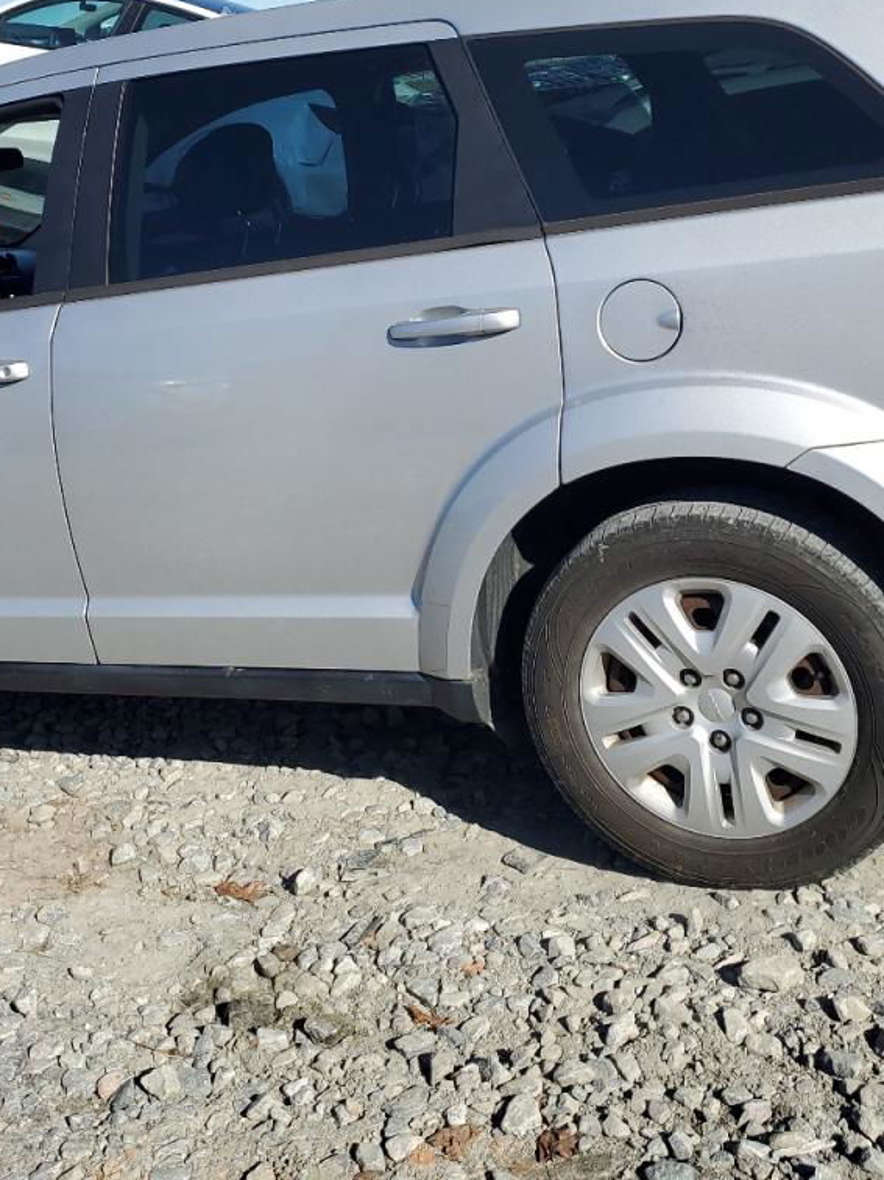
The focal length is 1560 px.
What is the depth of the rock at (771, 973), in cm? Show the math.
Opposite edges: (737, 973), (804, 973)
True size ≈ 12.9 cm
Apparent size = 804 − 737 = 67 px
Depth = focal length × true size / apparent size = 1560 × 12.9 / 67 = 300.4 cm
